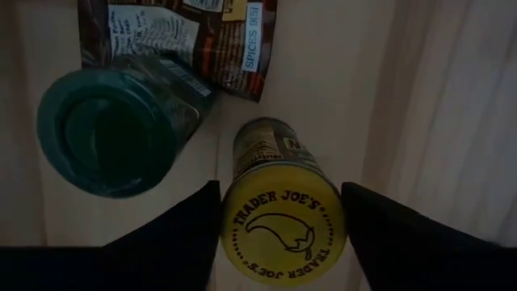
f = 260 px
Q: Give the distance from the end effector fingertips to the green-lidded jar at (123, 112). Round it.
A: roughly 3 in
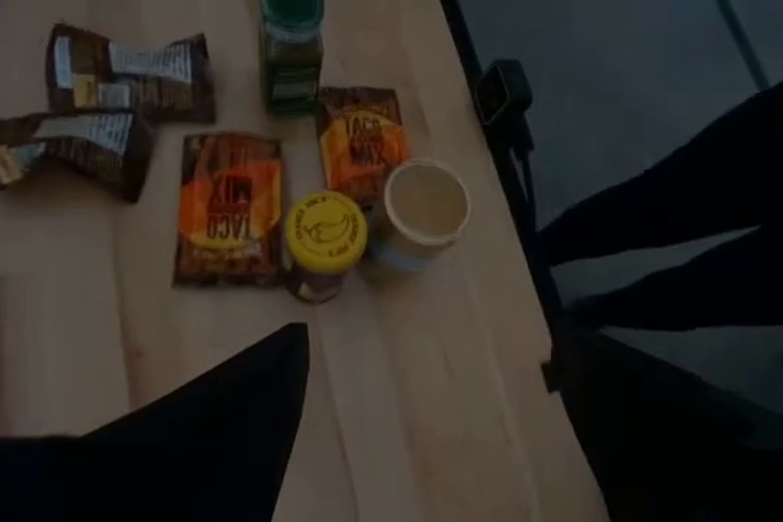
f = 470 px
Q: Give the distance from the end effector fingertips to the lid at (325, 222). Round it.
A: roughly 7 in
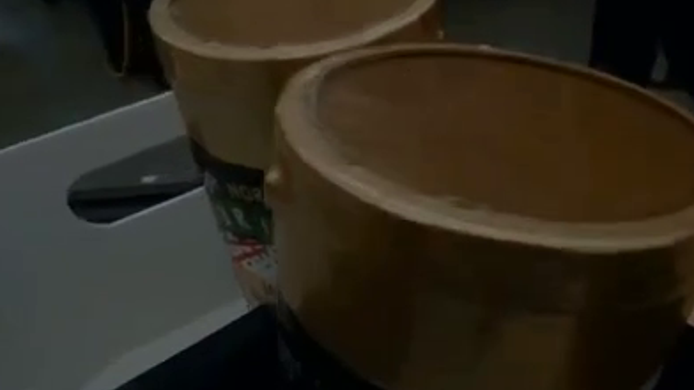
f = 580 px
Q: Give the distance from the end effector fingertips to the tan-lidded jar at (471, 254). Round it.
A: roughly 2 in
